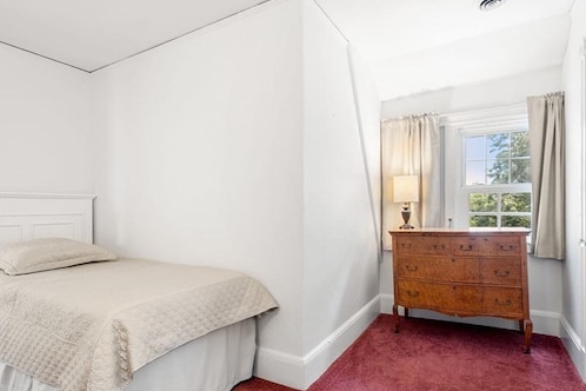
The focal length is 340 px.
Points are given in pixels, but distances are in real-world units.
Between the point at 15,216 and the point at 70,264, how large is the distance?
0.76 metres

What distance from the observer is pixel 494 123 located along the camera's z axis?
10.1 feet

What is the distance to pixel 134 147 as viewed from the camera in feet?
9.56

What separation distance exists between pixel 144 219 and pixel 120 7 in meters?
1.52

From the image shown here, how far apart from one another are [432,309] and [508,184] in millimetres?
1365

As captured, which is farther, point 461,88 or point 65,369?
point 461,88

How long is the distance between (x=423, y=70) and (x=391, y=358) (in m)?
2.45

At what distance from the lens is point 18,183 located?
9.20ft

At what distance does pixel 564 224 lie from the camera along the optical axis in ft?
8.64

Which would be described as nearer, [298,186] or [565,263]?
[298,186]

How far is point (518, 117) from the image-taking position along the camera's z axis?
2.98 m

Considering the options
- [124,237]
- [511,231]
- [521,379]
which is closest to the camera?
[521,379]

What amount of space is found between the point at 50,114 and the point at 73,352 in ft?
7.84

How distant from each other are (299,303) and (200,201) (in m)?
1.03

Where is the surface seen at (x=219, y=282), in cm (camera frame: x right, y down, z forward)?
(-42, 50, 194)

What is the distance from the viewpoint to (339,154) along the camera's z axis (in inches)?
101

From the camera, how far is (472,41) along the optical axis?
2727mm

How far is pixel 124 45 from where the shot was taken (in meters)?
2.81

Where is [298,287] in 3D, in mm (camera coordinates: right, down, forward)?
(34, 564, 2049)

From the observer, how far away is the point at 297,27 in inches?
82.8

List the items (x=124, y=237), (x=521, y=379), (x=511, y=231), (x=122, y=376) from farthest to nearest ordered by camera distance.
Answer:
(x=124, y=237)
(x=511, y=231)
(x=521, y=379)
(x=122, y=376)

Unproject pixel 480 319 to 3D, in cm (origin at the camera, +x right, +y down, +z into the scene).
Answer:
(168, 111, 297)

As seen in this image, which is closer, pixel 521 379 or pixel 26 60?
pixel 521 379
